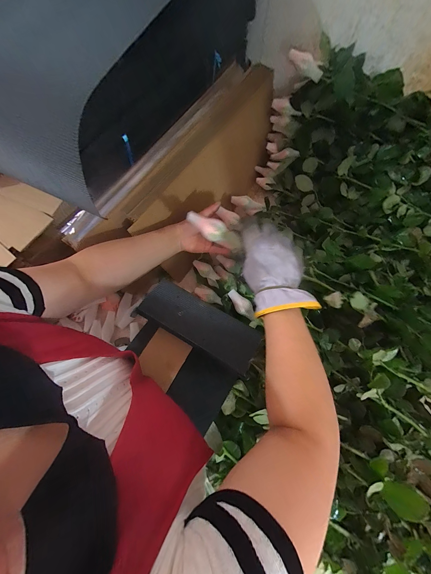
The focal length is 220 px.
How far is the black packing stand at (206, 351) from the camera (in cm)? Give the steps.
Edges: (134, 310), (241, 378)
Physical span ≈ 22.8 cm
Span in the image = sqrt((241 - 134)^2 + (378 - 310)^2) = 127 px
Distance = focal length * physical span / span in the image = 220 * 22.8 / 127 = 39.5 cm
